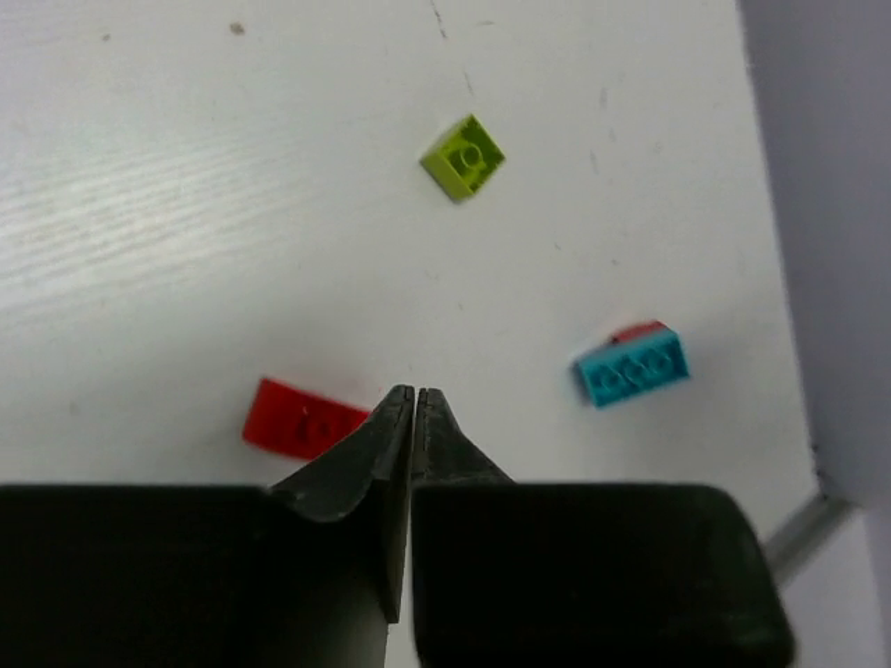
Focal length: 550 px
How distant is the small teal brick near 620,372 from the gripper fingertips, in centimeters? 24.7 centimeters
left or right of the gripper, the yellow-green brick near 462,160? right
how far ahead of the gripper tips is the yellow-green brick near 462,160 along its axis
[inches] 7.3 inches
